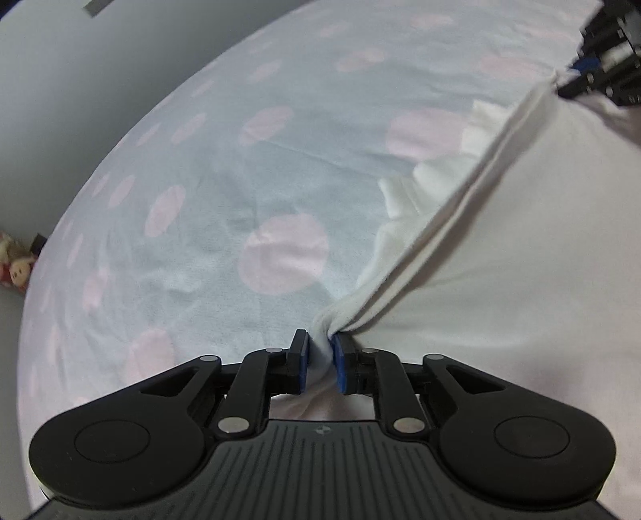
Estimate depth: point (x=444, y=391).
72 mm
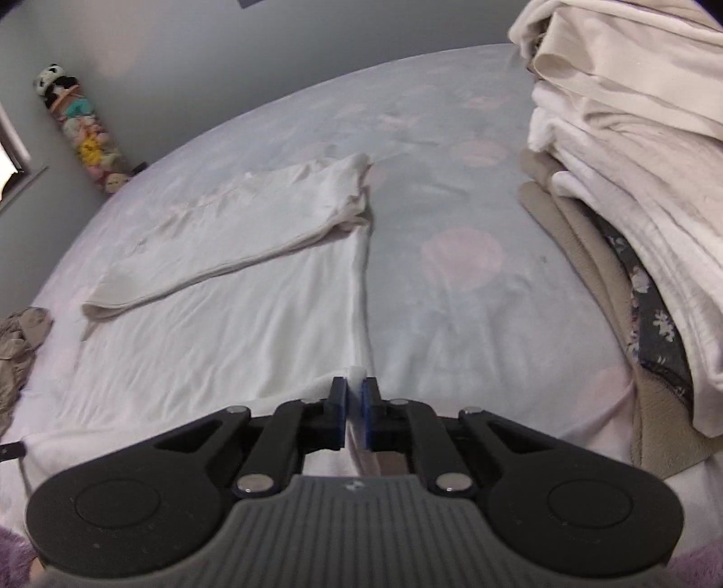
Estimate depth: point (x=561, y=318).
203 mm
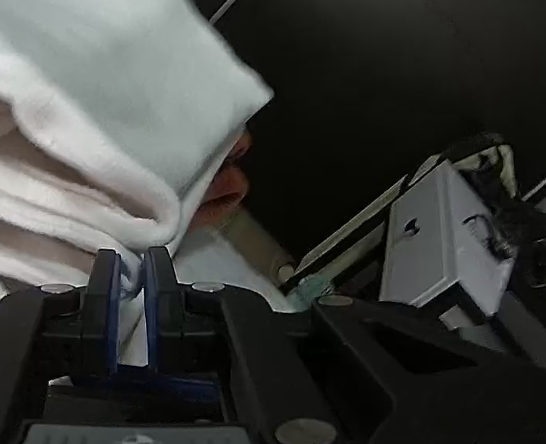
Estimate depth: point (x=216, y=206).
587 mm
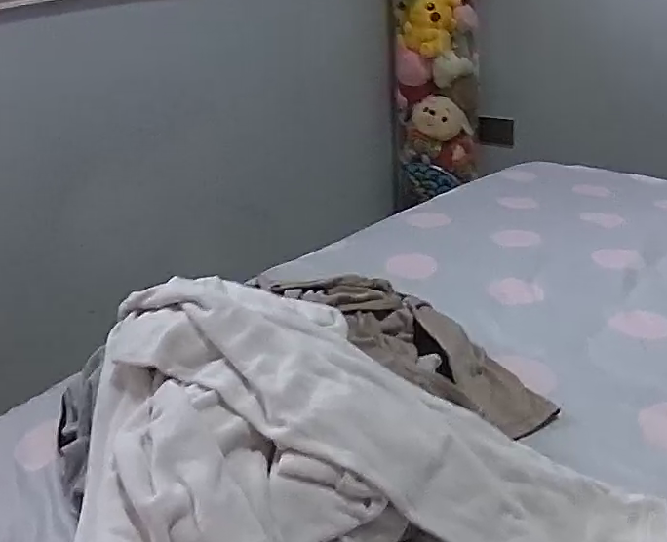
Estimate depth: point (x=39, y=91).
1385 mm
